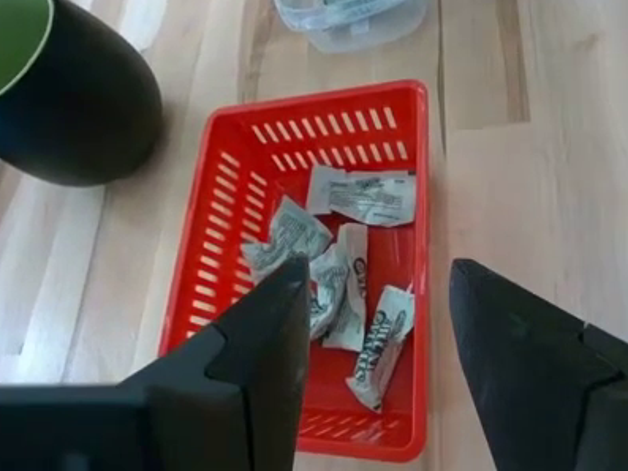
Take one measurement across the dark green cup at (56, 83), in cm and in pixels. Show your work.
Real size ≈ 9.4 cm
Endpoints: (6, 160), (99, 21)
Apparent size = √((99 − 6)² + (160 − 21)²) = 167 px
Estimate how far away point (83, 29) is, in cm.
28.0
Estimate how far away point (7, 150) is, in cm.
27.8
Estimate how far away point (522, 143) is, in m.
0.26
